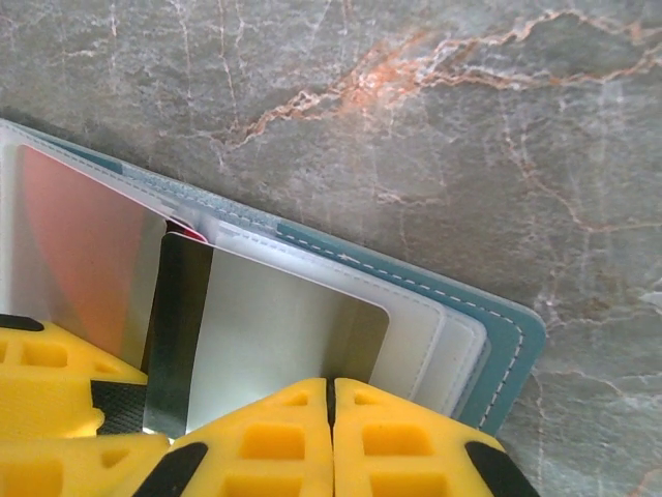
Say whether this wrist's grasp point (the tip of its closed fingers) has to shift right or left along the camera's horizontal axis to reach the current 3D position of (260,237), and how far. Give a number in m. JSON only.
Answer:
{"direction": "left", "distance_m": 0.017}

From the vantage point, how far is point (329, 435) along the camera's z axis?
66mm

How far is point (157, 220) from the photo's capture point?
0.094 meters

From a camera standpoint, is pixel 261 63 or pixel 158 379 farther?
pixel 158 379

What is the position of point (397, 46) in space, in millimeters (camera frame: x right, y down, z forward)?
(11, -36, 72)

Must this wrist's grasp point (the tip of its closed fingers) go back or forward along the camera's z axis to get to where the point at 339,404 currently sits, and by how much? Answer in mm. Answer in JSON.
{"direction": "back", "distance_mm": 17}

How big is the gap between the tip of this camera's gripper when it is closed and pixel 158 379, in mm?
49

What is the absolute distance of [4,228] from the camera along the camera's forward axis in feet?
0.358

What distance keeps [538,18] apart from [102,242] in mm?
104

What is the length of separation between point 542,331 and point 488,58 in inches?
2.04

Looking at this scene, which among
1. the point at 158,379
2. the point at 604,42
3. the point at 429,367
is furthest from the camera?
the point at 158,379

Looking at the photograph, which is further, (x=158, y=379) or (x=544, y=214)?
(x=158, y=379)

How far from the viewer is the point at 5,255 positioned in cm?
11.2

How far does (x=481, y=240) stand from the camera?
7.7cm

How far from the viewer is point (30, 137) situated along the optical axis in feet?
0.335

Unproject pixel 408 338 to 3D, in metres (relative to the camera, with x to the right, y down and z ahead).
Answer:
(0.015, 0.019, 0.085)

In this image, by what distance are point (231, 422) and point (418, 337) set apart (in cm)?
4.0

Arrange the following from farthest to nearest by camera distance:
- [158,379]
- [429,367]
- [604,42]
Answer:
[158,379] → [429,367] → [604,42]

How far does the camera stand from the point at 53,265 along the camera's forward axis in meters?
0.108

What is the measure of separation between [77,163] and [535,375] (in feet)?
0.377

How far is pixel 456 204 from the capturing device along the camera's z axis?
7.7cm

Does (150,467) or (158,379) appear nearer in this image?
(150,467)

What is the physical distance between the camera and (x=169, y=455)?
0.197 feet

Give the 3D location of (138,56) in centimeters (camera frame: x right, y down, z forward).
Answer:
(-4.5, -4.3, 9.1)

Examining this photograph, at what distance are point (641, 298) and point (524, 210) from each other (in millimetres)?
25

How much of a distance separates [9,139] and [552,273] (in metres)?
0.129

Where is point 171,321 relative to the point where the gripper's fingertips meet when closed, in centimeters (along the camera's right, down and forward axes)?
(-4.1, -1.6, 0.7)
